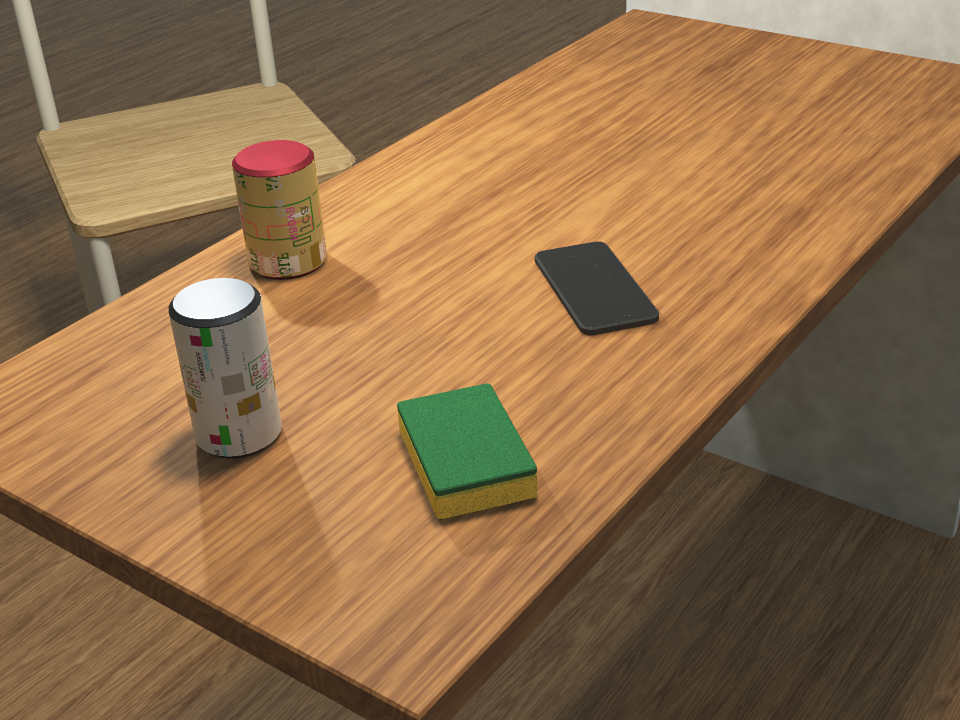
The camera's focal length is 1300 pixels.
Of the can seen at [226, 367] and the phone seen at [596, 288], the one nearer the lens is the can.
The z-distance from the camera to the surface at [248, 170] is 1147 millimetres.
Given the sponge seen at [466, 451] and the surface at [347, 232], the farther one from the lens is the surface at [347, 232].
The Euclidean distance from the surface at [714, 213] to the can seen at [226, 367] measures 555 millimetres.
